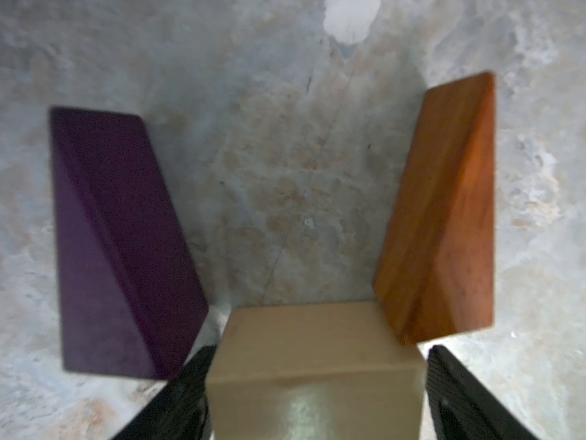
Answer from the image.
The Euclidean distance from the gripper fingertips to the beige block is 0.028 m.
